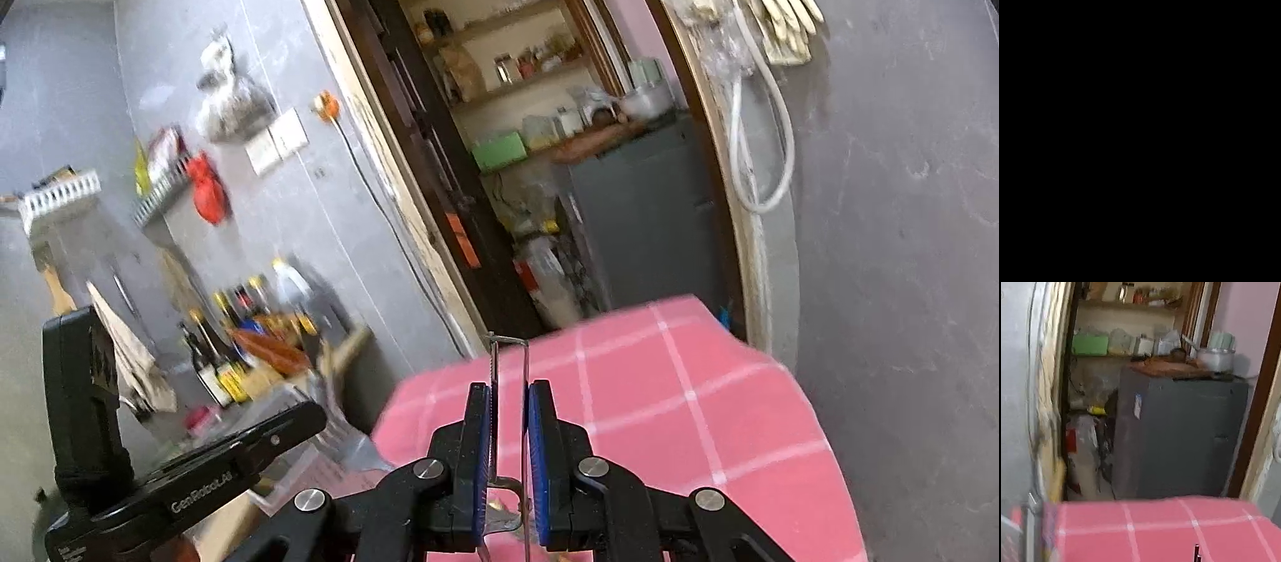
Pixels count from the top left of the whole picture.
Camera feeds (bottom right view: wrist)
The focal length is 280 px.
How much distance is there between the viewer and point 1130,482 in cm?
134.6

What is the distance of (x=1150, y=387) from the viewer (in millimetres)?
1100

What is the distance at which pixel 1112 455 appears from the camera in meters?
1.718

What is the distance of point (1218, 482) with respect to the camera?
1336mm

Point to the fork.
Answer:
[1196,553]

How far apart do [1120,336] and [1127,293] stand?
324 mm

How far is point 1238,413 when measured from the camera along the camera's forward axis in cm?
125.2

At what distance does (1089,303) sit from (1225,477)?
1477 millimetres

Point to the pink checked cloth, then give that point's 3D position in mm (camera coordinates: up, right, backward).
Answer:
(1244, 547), at (-185, 154, -358)

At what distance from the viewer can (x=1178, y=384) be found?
44.20 inches

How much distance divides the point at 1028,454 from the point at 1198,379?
2.486ft

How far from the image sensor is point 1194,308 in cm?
183.3

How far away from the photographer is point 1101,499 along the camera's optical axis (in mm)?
1716

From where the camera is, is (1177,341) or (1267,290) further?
(1177,341)

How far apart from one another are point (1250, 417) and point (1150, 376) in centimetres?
43.2

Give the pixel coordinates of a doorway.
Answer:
(1155, 368)

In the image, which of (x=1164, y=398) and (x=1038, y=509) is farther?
(x=1164, y=398)

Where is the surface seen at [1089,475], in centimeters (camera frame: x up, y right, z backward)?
(-32.4, -33.1, -170.9)

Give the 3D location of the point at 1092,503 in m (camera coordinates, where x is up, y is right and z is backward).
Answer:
(-0.136, -0.087, -0.459)

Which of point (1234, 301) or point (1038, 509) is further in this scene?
point (1234, 301)
